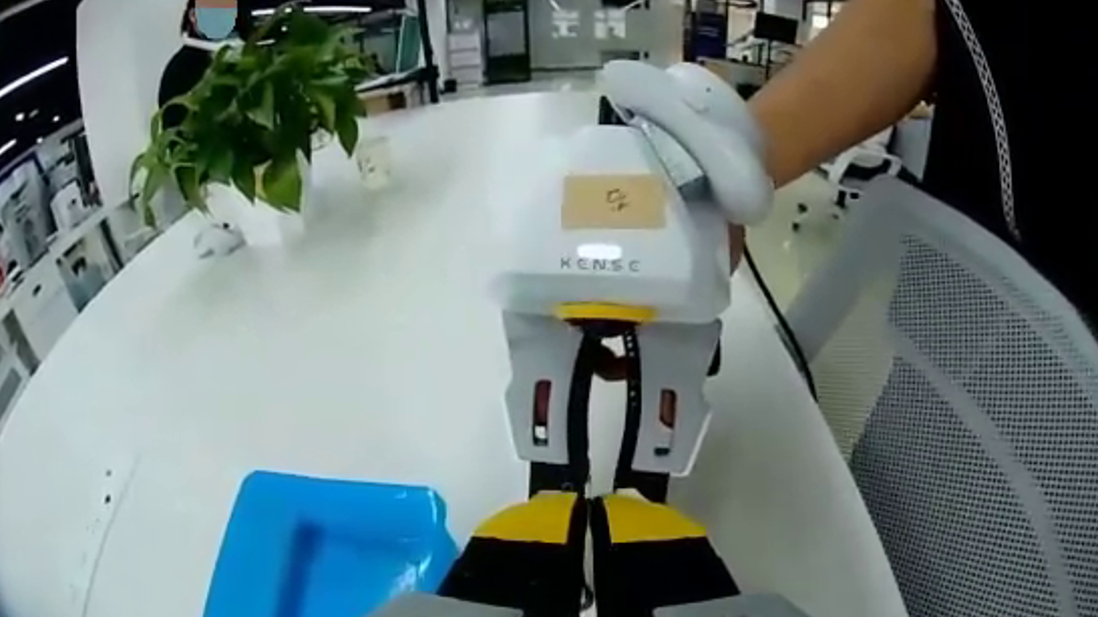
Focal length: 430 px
far object the tan sticker @ x=624, y=201 vs the potted green plant @ x=240, y=131: The potted green plant
spatial distance the potted green plant @ x=240, y=131 to the tan sticker @ x=624, y=201: 52.8cm
the tan sticker @ x=624, y=201 longest visible dimension: 2.5cm
range to the blue container @ x=316, y=551: 17.6cm
